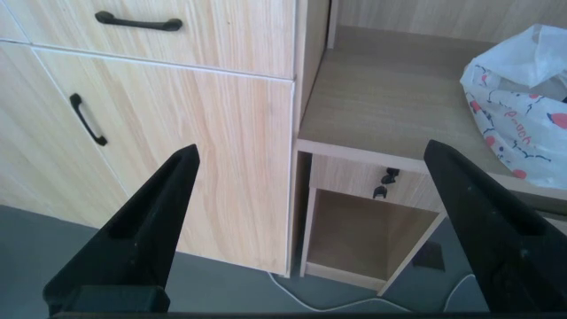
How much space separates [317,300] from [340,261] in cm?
17.5

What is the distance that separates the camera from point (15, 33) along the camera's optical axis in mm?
491

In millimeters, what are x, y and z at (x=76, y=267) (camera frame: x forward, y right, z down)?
(72, -51, 25)

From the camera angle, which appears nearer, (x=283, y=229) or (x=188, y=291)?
(x=283, y=229)

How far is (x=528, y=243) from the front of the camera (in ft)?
0.249

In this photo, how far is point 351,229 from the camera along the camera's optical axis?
3.395 feet

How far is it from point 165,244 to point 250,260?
0.929m

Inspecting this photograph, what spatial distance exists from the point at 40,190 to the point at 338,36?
115.8cm

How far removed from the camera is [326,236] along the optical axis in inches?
40.16

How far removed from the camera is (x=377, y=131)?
0.518 metres

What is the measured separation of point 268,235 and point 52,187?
0.796 metres

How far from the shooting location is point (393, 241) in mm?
915

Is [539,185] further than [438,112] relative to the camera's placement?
No

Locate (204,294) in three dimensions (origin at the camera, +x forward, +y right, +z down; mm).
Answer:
(1038, -279, 453)

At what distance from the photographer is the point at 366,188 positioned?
0.569 meters

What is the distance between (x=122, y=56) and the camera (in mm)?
467

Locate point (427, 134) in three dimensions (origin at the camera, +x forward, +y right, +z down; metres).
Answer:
(0.514, 0.257, -0.059)

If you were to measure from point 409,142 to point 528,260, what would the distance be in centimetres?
46.2

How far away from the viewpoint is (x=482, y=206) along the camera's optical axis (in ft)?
0.298

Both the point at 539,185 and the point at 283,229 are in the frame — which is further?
the point at 283,229

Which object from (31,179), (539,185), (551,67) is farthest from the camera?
(31,179)

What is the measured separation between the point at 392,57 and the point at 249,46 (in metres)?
0.420

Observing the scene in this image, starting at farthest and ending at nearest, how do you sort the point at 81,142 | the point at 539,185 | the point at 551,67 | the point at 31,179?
1. the point at 31,179
2. the point at 81,142
3. the point at 551,67
4. the point at 539,185
